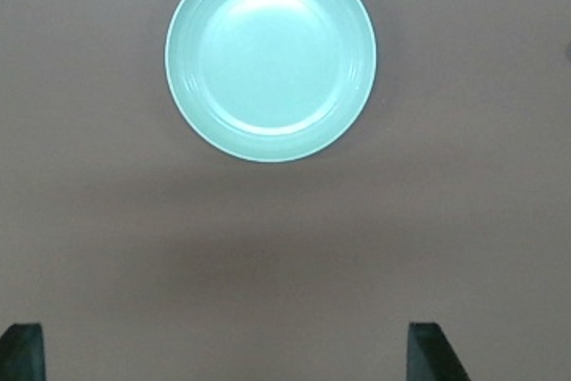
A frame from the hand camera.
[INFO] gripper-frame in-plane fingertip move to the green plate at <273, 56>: 0.016 m right, 0.070 m up
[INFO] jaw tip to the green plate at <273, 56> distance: 0.446 m
